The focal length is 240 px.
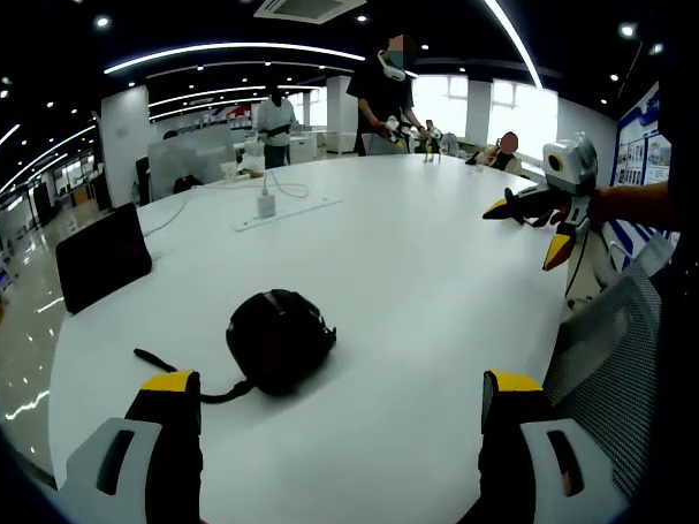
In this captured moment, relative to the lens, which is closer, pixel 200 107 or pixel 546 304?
pixel 546 304

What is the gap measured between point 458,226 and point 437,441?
19.57 inches

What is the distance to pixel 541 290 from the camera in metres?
0.34

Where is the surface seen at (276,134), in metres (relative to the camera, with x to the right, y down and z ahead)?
(-0.885, -1.563, 2.594)

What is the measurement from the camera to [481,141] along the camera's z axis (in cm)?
415.4

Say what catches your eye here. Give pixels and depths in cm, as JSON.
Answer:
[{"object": "tape measure", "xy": [280, 338], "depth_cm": 18.1}]

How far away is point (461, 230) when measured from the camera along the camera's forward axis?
1.745ft

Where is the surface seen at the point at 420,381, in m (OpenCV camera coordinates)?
(0.073, 0.123, 0.221)

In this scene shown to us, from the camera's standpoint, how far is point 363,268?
389 millimetres

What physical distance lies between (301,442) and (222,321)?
0.19 metres

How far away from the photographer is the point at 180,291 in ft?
1.07

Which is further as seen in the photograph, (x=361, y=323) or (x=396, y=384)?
(x=361, y=323)

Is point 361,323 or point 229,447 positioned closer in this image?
point 229,447

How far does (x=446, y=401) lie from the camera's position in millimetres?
200

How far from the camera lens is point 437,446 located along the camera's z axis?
0.528ft

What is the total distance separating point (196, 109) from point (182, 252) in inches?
274.34

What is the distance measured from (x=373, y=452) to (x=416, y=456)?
0.04 metres

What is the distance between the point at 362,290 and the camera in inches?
13.55
